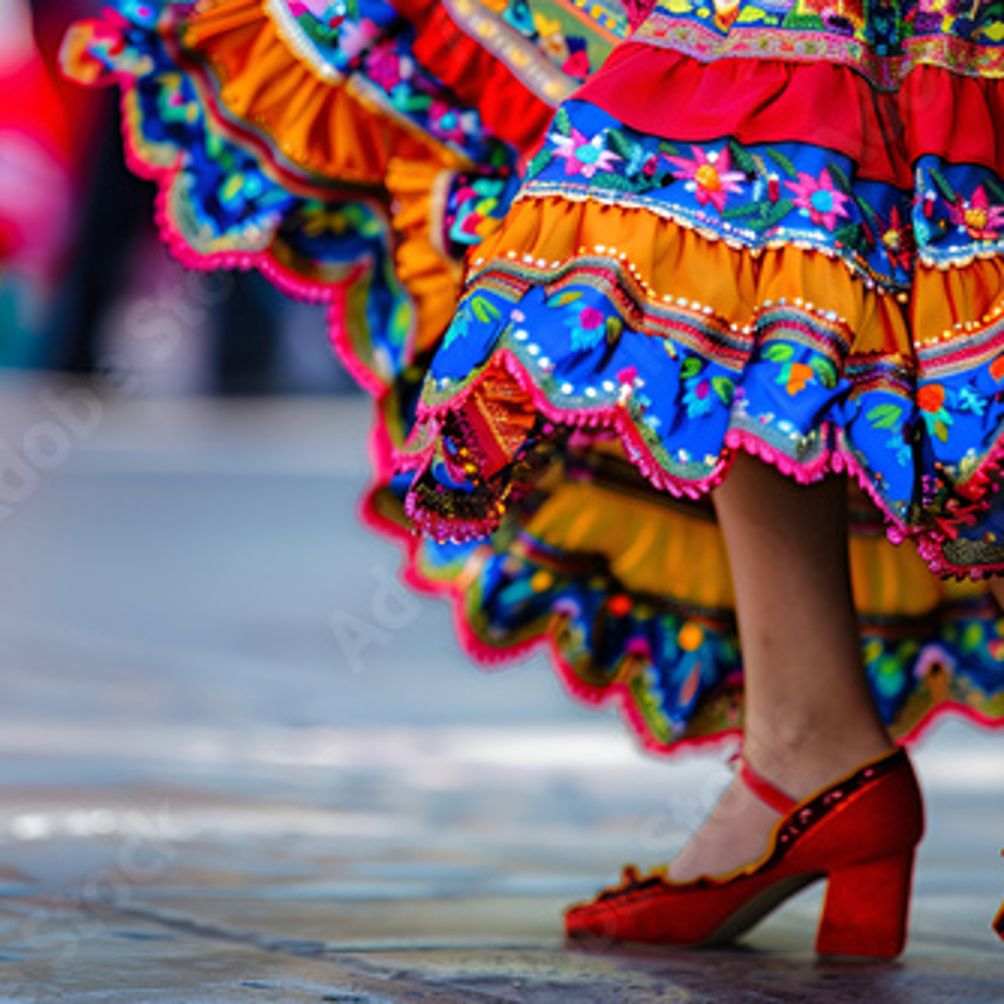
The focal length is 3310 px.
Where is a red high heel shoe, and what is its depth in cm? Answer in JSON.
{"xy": [795, 861], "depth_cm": 205.2}
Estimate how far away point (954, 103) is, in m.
1.923
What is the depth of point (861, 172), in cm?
190.8
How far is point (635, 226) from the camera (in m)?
1.877
